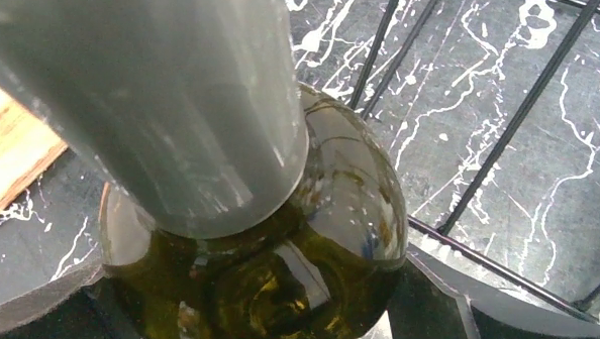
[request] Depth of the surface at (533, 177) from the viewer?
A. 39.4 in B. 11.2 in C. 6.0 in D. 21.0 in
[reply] B. 11.2 in
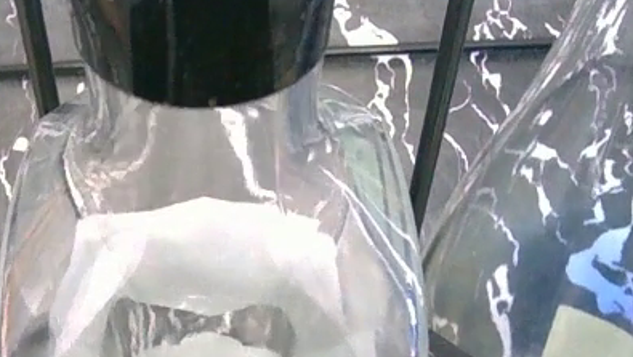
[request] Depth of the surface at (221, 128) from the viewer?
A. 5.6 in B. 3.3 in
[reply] B. 3.3 in
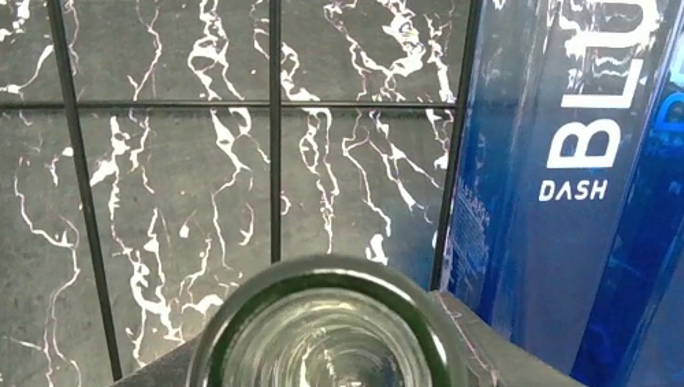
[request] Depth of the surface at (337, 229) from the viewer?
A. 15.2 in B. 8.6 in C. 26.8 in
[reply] A. 15.2 in
